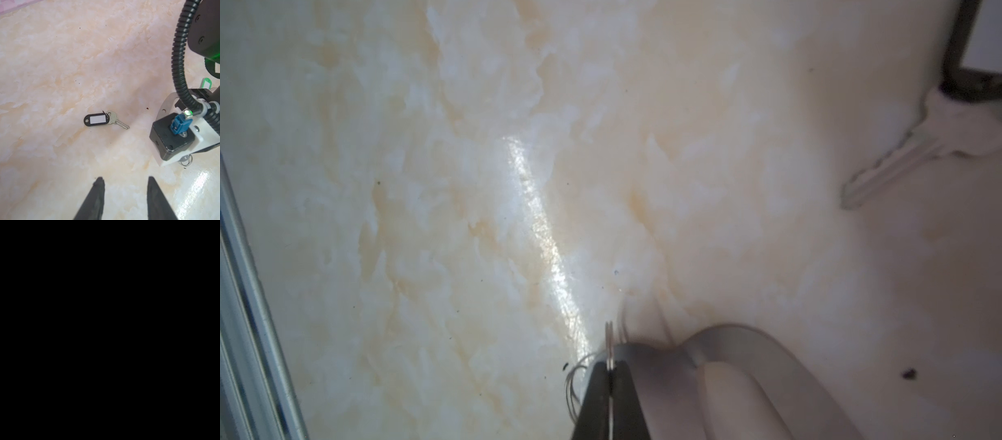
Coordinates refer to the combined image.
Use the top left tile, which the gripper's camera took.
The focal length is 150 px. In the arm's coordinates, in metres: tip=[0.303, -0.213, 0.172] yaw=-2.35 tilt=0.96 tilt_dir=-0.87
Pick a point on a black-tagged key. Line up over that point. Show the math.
Black-tagged key: at (102, 120)
Going straight down, the gripper lands at: (110, 185)
Gap right in the image ≈ -0.018 m
Gap up in the image ≈ 0.104 m
Image right, in the arm's axes = (cos(yaw), sin(yaw)) = (cos(-2.35), sin(-2.35)) = (-0.703, -0.711)
Image up, in the arm's axes = (-sin(yaw), cos(yaw)) = (0.711, -0.703)
Move = gap right · image right + gap up · image up = -0.018 · (-0.703, -0.711) + 0.104 · (0.711, -0.703) = (0.087, -0.060) m
Target = tip + move = (0.303, -0.213) + (0.087, -0.060) = (0.390, -0.273) m
Length of the move = √(0.087² + (-0.060)²) = 0.106 m
Lined up already (within 0.02 m)? 0.106 ≥ 0.02, so no
